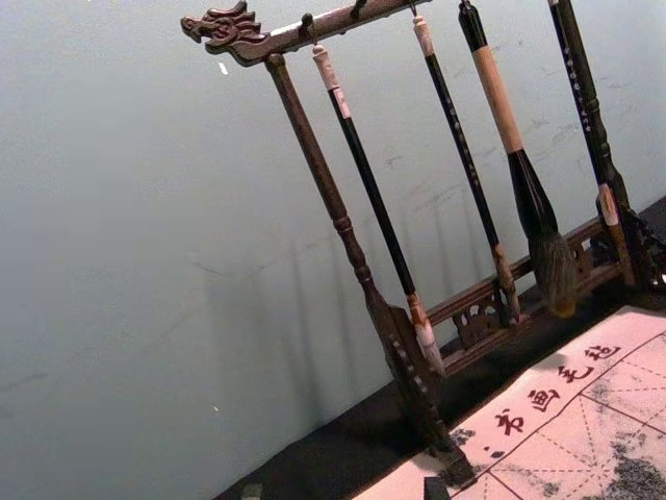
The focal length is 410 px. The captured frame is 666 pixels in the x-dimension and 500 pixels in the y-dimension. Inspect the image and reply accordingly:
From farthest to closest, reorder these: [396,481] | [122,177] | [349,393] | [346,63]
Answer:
[349,393], [346,63], [122,177], [396,481]

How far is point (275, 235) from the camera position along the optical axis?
38.0 centimetres

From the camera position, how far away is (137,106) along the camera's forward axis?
332 mm

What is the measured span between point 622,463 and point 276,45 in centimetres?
27.4

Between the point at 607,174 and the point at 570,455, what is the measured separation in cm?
19.8

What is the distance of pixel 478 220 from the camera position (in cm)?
43.8

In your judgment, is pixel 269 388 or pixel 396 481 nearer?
pixel 396 481

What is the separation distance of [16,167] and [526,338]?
1.316 feet

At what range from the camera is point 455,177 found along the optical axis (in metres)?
0.43

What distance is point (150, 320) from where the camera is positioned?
1.172 feet

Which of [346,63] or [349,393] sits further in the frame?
[349,393]

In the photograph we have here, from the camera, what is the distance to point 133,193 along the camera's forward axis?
0.34 meters

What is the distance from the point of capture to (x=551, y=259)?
0.818ft

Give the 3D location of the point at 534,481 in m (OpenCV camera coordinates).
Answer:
(0.101, 0.120, 0.205)

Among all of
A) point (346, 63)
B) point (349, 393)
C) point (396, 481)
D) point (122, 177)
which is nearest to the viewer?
point (396, 481)

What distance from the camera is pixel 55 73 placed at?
0.31 metres

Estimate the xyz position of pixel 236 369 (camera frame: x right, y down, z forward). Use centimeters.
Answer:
(-9.2, 11.8, 38.6)

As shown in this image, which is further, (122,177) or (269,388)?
(269,388)

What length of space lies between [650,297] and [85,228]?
427 millimetres

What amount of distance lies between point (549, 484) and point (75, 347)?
35.6 centimetres

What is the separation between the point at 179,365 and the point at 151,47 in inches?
10.69

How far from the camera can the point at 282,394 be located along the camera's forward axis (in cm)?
40.1

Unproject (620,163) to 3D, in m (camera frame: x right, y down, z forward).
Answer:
(0.341, -0.096, 0.483)
